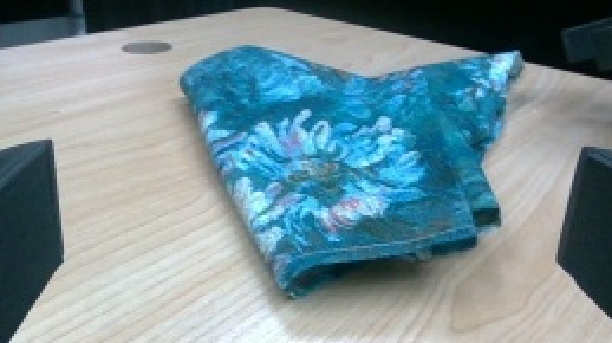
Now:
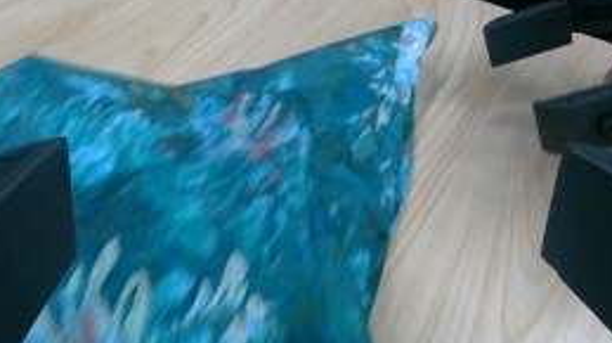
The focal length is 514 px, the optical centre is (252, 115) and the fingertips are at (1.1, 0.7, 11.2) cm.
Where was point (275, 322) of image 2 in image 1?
[409, 134]
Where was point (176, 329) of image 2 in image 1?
[347, 139]
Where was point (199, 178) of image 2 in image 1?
[358, 90]
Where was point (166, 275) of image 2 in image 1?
[340, 123]
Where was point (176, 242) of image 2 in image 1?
[345, 112]
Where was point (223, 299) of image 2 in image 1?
[377, 129]
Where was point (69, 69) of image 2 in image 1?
[272, 51]
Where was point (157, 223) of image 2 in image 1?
[332, 105]
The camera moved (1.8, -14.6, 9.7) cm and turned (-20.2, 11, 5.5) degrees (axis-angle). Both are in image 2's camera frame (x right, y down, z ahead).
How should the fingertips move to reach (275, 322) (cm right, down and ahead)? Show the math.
Same point in image 1: (409, 134)
Lens distortion: small
Without the rotation = (409, 134) rotated by (20.2, -11, -5.5) degrees = (303, -61)
Shift in y = -61 - 322 = -383 px
Pixels from centre = -61 - 115 = -176 px
Depth = (focal length · move down - pixels from centre · move ahead) / shift = (514 · (-14.6) - (-176) · 9.7) / (-383) = (-7504.4 - (-1707.2)) / (-383) = -5797.2 / (-383) = 15.1 cm
Right of the camera = (x - centre x) · depth / focal length = (275 - 252) · 15.1 / 514 = 0.7 cm
Down from the camera = (y - centre y) · depth / focal length = (322 - 115) · 15.1 / 514 = 6.1 cm
Offset = (right, down, depth) - fingertips = (0.7, 6.1, 15.1) - (1.1, 0.7, 11.2) = (-0.4, 5.4, 3.9) cm
Would closing now pinch that exact spot? no
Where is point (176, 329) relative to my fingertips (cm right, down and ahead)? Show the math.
Same point in image 1: (347, 139)
Lens distortion: small
Without the rotation = (347, 139) rotated by (20.2, -11, -5.5) degrees = (241, -51)
Shift in y = -51 - 329 = -380 px
Pixels from centre = -51 - 115 = -166 px
Depth = (focal length · move down - pixels from centre · move ahead) / shift = (514 · (-14.6) - (-166) · 9.7) / (-380) = (-7504.4 - (-1610.2)) / (-380) = -5894.2 / (-380) = 15.5 cm
Right of the camera = (x - centre x) · depth / focal length = (176 - 252) · 15.5 / 514 = -2.3 cm
Down from the camera = (y - centre y) · depth / focal length = (329 - 115) · 15.5 / 514 = 6.5 cm
Offset = (right, down, depth) - fingertips = (-2.3, 6.5, 15.5) - (1.1, 0.7, 11.2) = (-3.4, 5.8, 4.3) cm
Would closing now pinch that exact spot? no
